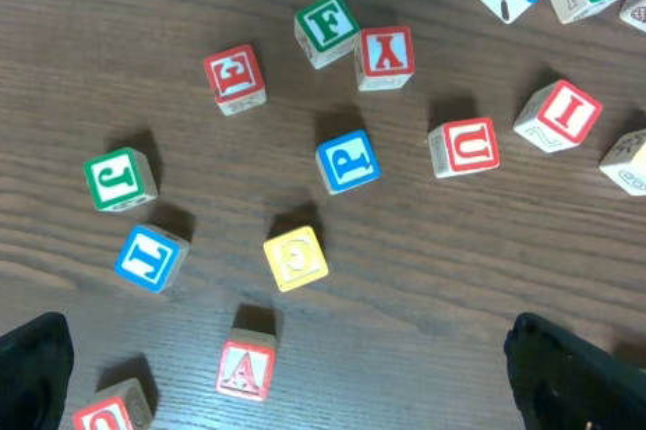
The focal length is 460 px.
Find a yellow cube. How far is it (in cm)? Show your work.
Position in the image: (299, 267)
Edges: (286, 233), (306, 283)
Span in pixels = √((306 − 286)² + (283 − 233)²) = 54 px
Real span ≈ 3.1 cm
Distance from the camera = focal length × real span / span in pixels = 460 × 3.1 / 54 = 26.4 cm
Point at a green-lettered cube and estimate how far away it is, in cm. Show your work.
Position in the image: (119, 171)
Edges: (91, 190), (150, 169)
Span in pixels = √((150 − 91)² + (190 − 169)²) = 63 px
Real span ≈ 3.6 cm
Distance from the camera = focal length × real span / span in pixels = 460 × 3.6 / 63 = 26.3 cm
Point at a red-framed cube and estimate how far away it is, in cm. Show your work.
Position in the image: (230, 66)
Edges: (211, 88), (260, 72)
Span in pixels = √((260 − 211)² + (88 − 72)²) = 52 px
Real span ≈ 3.1 cm
Distance from the camera = focal length × real span / span in pixels = 460 × 3.1 / 52 = 27.4 cm
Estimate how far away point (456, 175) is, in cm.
29.5
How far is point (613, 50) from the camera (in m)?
0.302
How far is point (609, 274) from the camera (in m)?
0.289
